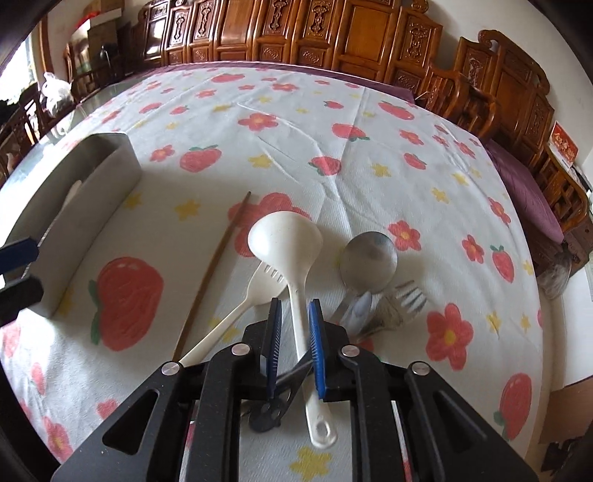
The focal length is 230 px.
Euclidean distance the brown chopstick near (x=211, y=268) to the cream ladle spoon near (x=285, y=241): 6.0 cm
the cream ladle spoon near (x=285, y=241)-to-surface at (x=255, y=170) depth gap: 7.3 cm
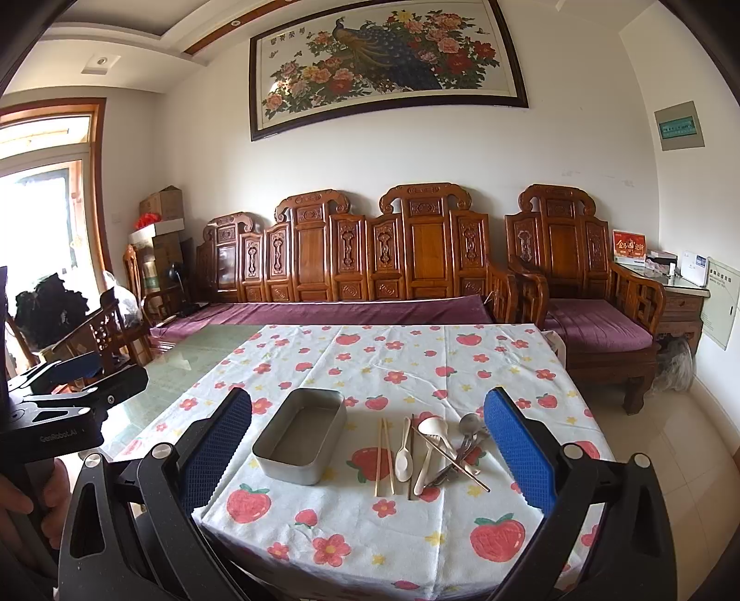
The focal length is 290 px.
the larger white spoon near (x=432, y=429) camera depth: 48.0 cm
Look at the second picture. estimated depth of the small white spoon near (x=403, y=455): 42.9 cm
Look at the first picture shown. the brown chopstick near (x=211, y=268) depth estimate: 16.0 cm
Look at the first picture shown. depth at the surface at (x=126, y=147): 16.6 cm
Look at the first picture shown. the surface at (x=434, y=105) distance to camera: 57.8 cm
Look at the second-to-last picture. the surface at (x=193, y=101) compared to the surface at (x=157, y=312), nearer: the surface at (x=157, y=312)
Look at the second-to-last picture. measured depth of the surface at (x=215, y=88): 35.9 cm
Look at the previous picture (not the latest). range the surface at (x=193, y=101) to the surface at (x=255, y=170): 25.8 cm
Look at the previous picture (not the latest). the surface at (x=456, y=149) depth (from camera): 31.5 cm
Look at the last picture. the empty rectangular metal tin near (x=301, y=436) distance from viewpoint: 51.6 cm
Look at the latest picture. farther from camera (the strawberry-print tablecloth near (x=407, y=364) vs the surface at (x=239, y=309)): the surface at (x=239, y=309)
